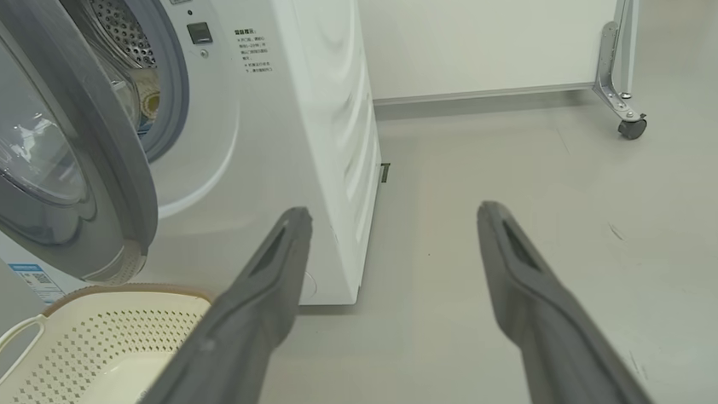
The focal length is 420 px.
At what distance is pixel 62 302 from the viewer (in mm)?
653

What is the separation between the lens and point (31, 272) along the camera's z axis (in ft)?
2.48

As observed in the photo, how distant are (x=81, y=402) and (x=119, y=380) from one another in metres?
0.05

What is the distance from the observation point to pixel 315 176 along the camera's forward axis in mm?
532

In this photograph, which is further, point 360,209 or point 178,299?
point 360,209

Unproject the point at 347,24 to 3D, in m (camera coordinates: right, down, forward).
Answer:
(-0.020, -0.295, 0.685)

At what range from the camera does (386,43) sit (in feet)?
3.43

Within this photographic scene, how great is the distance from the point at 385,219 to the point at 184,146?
0.44m

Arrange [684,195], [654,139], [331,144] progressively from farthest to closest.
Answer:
1. [654,139]
2. [684,195]
3. [331,144]

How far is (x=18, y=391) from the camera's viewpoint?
23.66 inches

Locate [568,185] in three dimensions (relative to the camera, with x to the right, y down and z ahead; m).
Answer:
(0.443, -0.034, 0.868)

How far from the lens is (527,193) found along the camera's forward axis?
87.3cm

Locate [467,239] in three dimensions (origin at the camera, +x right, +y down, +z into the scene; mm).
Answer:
(206, 72, 799)

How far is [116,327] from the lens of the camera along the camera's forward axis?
2.288 ft

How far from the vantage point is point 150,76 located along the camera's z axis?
679mm

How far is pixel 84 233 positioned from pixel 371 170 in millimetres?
525

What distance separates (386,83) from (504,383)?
30.98 inches

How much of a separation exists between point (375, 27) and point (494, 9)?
0.960 feet

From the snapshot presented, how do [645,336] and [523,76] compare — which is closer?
[645,336]

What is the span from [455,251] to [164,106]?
0.53 metres

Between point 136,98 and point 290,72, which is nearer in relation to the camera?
point 290,72

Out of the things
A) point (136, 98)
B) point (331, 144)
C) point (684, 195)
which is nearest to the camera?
point (331, 144)

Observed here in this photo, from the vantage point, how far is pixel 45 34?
10.91 inches
